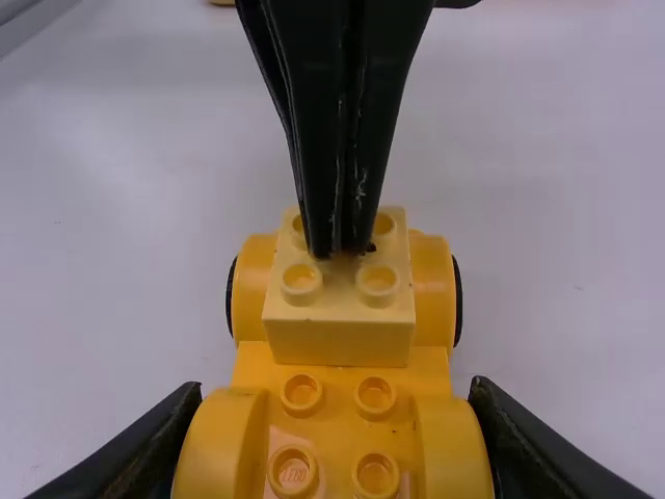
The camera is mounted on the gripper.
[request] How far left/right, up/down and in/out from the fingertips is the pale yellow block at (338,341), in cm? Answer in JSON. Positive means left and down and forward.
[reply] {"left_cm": 0.0, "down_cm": -1.7, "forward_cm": 0.2}
